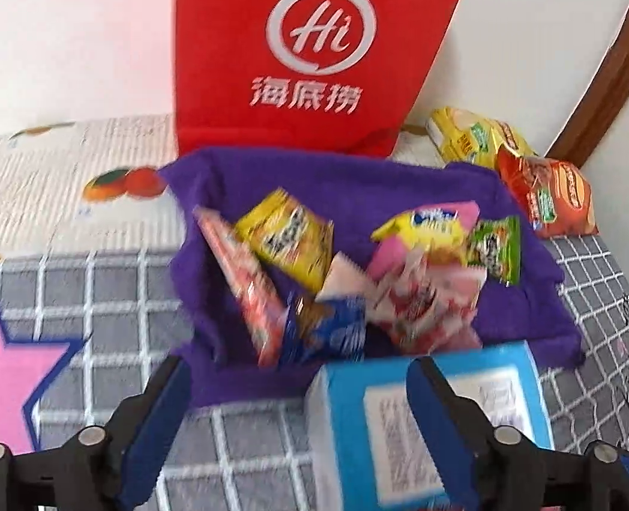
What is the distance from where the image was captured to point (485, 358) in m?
0.21

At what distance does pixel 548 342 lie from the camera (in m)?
0.26

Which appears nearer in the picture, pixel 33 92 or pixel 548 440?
pixel 548 440

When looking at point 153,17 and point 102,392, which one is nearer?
point 102,392

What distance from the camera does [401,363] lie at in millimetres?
201

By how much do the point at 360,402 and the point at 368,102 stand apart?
0.26 m

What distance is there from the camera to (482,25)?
0.39 m

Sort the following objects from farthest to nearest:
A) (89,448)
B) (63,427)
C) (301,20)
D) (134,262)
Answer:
(134,262)
(301,20)
(63,427)
(89,448)

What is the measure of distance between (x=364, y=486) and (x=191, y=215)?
0.704 ft

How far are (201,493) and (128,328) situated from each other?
0.402 feet

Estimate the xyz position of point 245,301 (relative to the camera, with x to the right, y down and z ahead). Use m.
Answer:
(-0.046, 0.030, 0.243)

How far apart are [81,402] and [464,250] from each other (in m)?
0.30

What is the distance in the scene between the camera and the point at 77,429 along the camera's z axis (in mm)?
180

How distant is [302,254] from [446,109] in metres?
0.33

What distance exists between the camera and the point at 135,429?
0.07 m

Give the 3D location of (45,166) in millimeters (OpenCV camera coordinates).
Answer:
(-277, -96, 301)

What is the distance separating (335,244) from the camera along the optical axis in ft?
1.04

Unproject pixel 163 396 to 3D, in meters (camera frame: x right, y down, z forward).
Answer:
(-0.040, 0.037, 0.086)

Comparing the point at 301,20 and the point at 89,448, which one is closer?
the point at 89,448

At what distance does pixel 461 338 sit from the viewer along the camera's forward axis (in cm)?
25.2

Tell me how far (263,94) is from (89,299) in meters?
0.21

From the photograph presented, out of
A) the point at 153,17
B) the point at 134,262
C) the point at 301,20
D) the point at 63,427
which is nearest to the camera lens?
the point at 63,427

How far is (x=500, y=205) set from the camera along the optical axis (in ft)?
1.22
